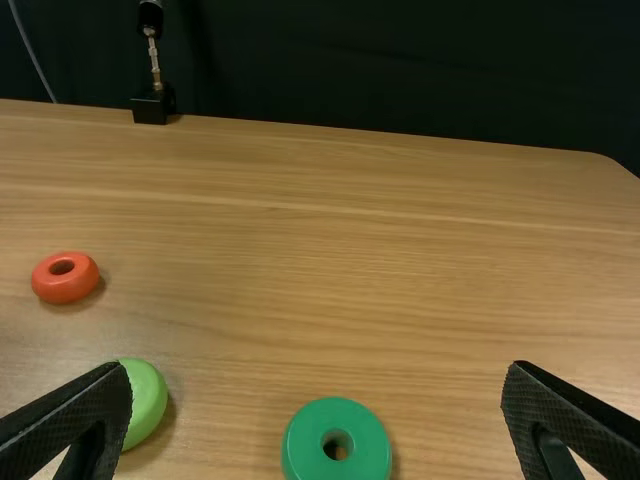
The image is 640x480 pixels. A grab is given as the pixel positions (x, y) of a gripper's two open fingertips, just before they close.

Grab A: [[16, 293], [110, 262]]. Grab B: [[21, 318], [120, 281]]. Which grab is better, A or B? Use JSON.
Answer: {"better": "A", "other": "slips"}

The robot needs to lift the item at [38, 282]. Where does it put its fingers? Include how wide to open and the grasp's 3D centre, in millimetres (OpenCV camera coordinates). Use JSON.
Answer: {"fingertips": [[18, 301], [113, 268]], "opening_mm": 65, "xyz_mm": [-186, 33, 293]}

